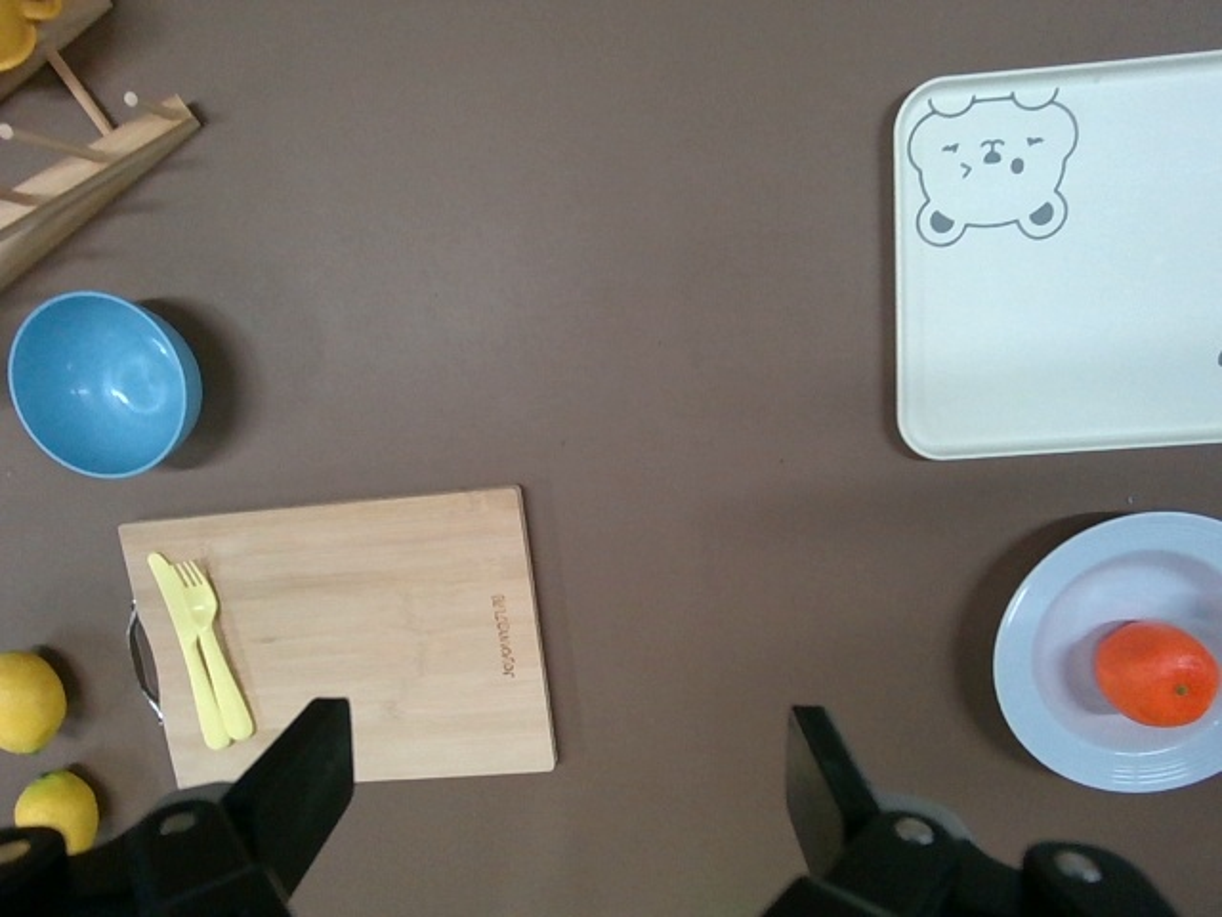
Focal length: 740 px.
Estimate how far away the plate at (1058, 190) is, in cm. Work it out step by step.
Real size: about 26.8 cm
Edge pixels: (1057, 67), (1061, 451)
Size in pixels = sqrt((1061 - 1057)^2 + (451 - 67)^2) = 384 px
Depth = focal length * real size / size in pixels = 740 * 26.8 / 384 = 51.6 cm
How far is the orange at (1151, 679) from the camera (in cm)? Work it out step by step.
Real size: about 7.3 cm
Edge pixels: (1132, 718), (1177, 628)
Size in pixels = sqrt((1177 - 1132)^2 + (718 - 628)^2) = 101 px
Depth = focal length * real size / size in pixels = 740 * 7.3 / 101 = 53.5 cm
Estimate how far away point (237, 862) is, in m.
0.096
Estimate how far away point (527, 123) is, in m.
0.532
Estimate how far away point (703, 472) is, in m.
0.570
